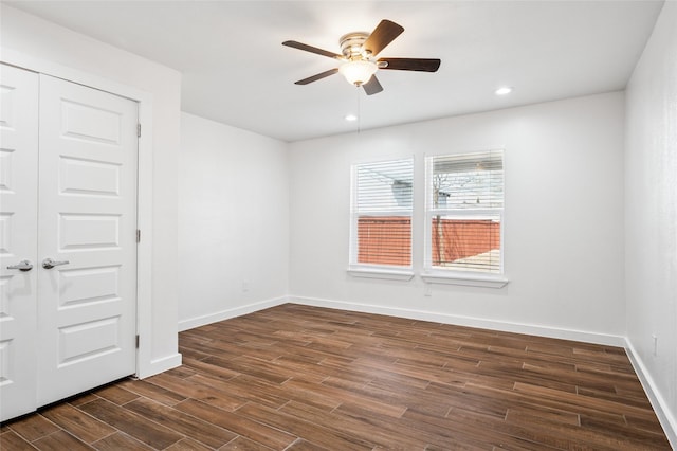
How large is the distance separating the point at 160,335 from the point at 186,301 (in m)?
1.34

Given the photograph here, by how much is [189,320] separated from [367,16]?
370 cm

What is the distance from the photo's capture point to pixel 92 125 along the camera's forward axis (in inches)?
107

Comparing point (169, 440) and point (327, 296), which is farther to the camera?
point (327, 296)

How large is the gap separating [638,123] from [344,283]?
12.4 feet

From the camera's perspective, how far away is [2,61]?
2271 millimetres

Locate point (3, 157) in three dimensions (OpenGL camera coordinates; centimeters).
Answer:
(-201, 41, -230)

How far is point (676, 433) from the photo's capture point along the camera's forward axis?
202 centimetres

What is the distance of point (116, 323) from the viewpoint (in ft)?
9.43

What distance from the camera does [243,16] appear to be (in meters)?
2.46

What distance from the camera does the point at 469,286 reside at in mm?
4586

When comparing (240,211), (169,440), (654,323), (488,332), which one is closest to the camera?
(169,440)

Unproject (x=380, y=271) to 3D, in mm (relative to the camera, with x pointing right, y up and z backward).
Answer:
(569, -627, -5215)

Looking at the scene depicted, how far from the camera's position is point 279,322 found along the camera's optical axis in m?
4.79

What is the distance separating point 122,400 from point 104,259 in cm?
99

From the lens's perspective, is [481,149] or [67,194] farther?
[481,149]

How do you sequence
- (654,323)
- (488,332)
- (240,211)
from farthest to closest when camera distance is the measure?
(240,211)
(488,332)
(654,323)

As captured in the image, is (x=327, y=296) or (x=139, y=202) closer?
(x=139, y=202)

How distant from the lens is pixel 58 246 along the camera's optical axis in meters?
2.55

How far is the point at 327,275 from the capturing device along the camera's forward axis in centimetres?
570

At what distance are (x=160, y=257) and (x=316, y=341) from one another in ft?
5.86

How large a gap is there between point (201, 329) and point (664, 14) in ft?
15.8

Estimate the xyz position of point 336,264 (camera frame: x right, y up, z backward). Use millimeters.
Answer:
(-23, -566, -5613)
